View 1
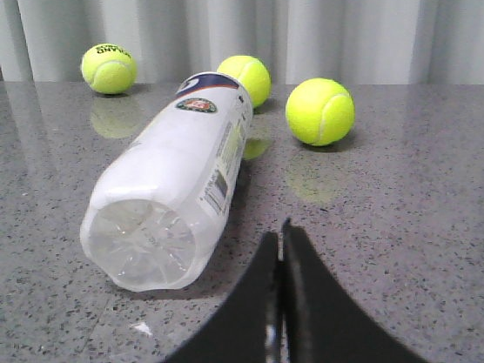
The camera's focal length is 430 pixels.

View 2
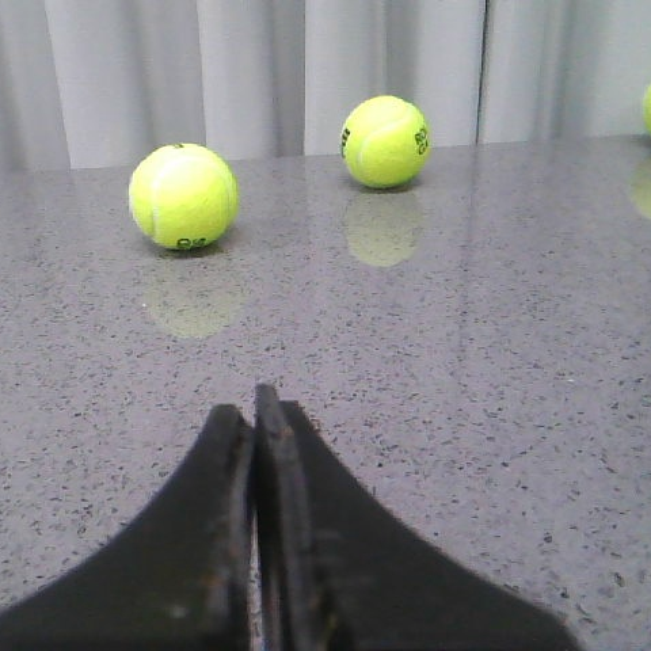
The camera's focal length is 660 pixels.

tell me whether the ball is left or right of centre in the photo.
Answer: left
